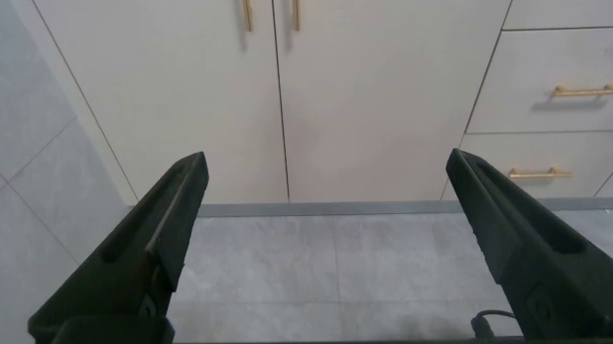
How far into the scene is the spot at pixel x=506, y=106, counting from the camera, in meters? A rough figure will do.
0.68 meters
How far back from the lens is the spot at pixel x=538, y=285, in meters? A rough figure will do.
0.08 meters
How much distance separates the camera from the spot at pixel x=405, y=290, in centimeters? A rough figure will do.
82 centimeters
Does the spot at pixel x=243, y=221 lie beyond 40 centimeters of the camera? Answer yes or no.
yes
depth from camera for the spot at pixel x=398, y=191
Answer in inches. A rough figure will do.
34 inches
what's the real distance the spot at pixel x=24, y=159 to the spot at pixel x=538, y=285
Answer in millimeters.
726 millimeters
